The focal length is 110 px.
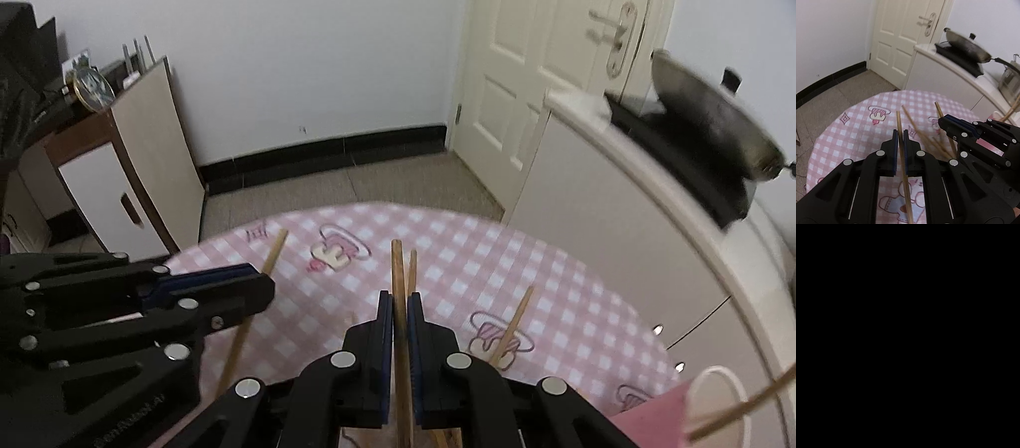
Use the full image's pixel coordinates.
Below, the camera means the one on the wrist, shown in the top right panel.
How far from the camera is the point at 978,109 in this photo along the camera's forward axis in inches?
16.92

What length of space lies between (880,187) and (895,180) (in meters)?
0.03

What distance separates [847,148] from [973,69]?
537 millimetres

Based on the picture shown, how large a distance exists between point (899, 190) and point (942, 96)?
0.31 m

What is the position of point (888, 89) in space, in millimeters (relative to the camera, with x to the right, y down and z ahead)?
(-254, -287, 1333)

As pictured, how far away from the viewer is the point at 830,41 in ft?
2.54

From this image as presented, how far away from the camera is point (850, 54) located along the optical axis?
1.13m

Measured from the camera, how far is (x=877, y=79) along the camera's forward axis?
1.41 metres

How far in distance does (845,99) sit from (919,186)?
1.19 meters

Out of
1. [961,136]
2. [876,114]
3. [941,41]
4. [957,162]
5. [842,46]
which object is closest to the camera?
[957,162]

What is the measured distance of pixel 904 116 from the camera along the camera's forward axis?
0.841ft

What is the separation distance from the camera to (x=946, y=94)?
0.49 m

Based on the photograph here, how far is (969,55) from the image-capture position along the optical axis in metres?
0.43

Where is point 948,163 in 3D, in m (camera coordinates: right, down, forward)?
(0.030, 0.038, 0.067)

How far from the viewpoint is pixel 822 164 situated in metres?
0.13

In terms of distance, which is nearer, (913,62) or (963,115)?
(963,115)

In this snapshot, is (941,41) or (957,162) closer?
(957,162)
